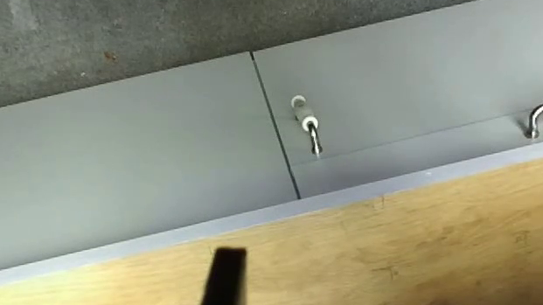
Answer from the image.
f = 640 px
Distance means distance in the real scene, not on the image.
Between the point at x=258, y=297 and the point at x=414, y=81, the distance is 42.3 cm.
In camera coordinates, the point at x=137, y=53 has a depth of 147.7 cm.
Of the pair the point at x=96, y=60 and the point at x=337, y=214, the one farther out is the point at x=96, y=60.
Judging by eye, the point at x=258, y=297 is 56.9 cm from the camera.
From the lens, the point at x=217, y=241 is about 54.7 cm away.
The depth of the point at x=433, y=181 is 55.3 cm.
